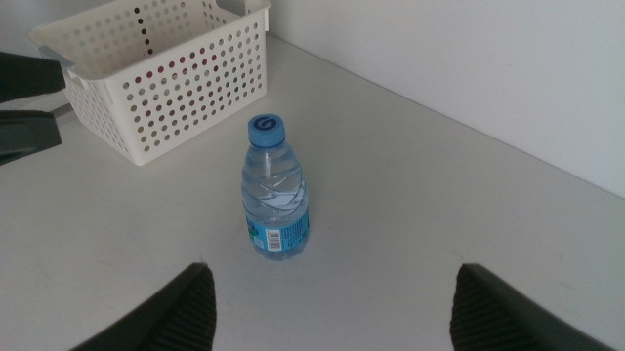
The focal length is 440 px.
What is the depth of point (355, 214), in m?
0.519
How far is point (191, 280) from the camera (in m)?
0.102
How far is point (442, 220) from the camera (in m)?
0.506
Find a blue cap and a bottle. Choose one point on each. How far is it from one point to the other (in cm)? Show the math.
Blue cap: at (266, 126), depth ~ 38.5 cm
Bottle: at (274, 183), depth ~ 40.3 cm
Gap in the image plane ~ 5.1 cm
Depth gap = 40.3 - 38.5 = 1.8 cm
Straight-line distance = sqrt(gap in the image plane**2 + depth gap**2) = sqrt(5.1**2 + 1.8**2) = 5.4 cm
